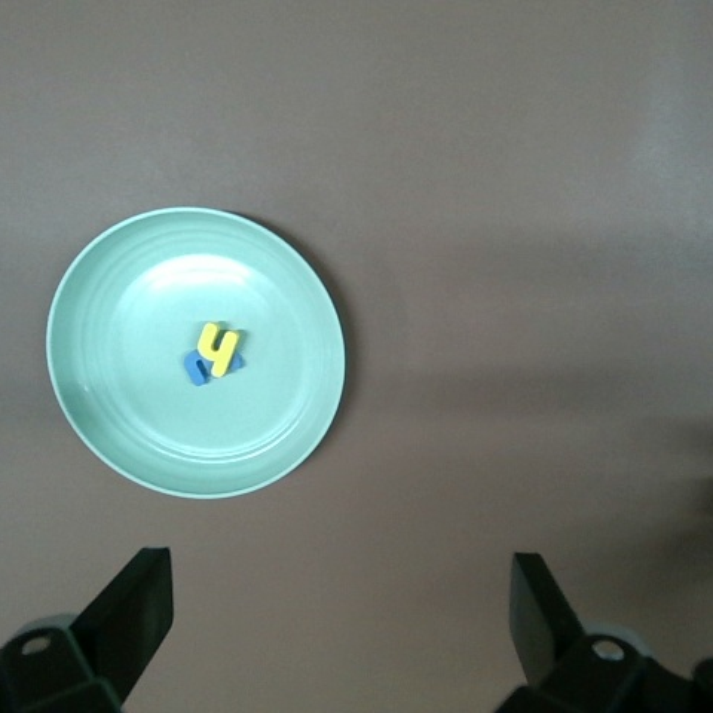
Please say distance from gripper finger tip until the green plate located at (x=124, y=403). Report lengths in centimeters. 30.0
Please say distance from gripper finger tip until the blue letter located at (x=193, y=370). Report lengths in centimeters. 26.8
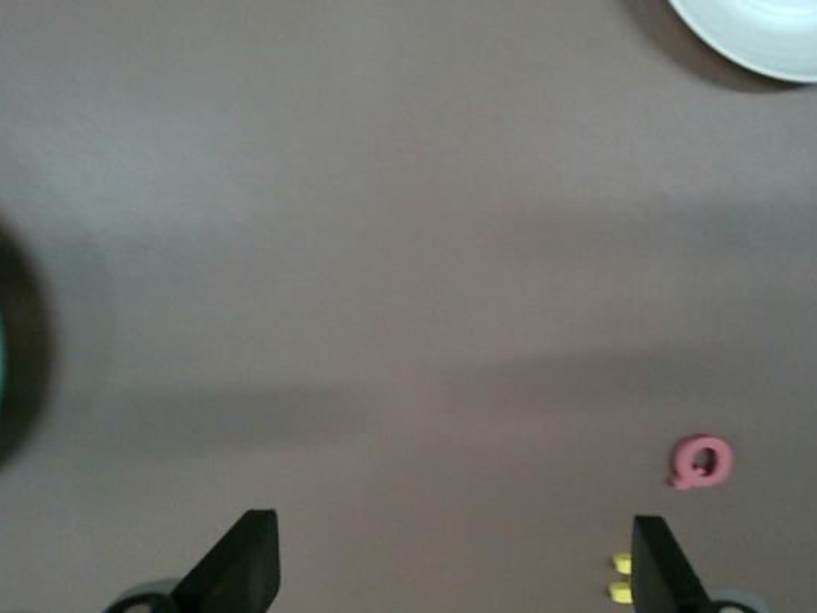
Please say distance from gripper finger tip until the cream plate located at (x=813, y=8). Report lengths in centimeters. 32.9
